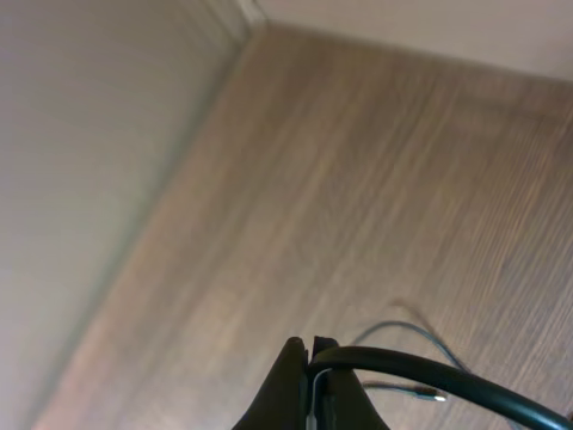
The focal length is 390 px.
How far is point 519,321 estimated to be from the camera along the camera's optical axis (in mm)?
296

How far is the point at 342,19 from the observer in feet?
1.420

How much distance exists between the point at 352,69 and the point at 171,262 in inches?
12.14

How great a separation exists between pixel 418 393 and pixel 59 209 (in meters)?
0.401

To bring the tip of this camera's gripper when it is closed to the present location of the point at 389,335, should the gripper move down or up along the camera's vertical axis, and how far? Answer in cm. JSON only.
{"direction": "down", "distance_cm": 7.2}

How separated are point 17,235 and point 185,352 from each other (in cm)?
20.7

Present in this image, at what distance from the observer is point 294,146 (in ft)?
1.448

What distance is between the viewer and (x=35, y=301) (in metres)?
0.447

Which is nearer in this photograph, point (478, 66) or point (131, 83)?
point (478, 66)

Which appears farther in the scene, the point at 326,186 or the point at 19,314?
the point at 19,314

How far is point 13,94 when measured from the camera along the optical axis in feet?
1.180

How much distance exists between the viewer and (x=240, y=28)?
0.524m

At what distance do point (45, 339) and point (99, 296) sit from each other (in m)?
0.072

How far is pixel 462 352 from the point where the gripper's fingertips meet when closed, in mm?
267

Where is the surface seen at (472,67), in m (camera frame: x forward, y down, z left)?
(0.374, -0.148, -0.187)

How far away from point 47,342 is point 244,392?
0.262m

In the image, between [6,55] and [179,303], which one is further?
[179,303]

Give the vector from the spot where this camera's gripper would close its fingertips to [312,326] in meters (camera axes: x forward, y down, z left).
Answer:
(0.277, 0.073, -0.019)

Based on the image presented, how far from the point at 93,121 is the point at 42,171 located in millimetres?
72

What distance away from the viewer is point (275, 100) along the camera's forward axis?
1.550 feet

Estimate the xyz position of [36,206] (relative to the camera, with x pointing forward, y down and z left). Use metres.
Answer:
(0.410, -0.009, 0.253)

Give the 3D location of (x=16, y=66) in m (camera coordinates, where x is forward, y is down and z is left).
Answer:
(0.353, -0.130, 0.235)

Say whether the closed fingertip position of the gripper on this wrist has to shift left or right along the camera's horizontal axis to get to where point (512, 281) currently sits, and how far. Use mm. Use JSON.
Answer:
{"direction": "right", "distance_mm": 181}

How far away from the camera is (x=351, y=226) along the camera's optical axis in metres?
0.383

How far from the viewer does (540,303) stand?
29.3 cm

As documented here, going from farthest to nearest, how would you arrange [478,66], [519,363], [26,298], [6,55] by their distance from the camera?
[26,298], [478,66], [6,55], [519,363]

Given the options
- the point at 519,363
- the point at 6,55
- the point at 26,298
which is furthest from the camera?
the point at 26,298
